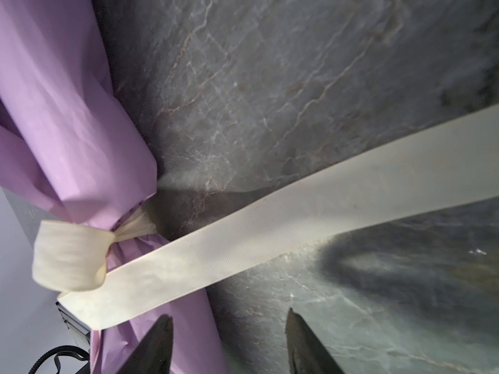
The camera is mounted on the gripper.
**Question:** With 12 o'clock as straight ahead, which is closer to the direction of the knot for a viewer at the camera looking where it looks: 9 o'clock or 3 o'clock? Answer in JSON.
**Answer:** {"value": "9 o'clock"}

**Question:** A vertical line starts at the photo's centre and slides sideways. To reach a side edge without ever crossing the knot, which way should it slide, right or left? Answer in JSON.
**Answer:** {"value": "right"}

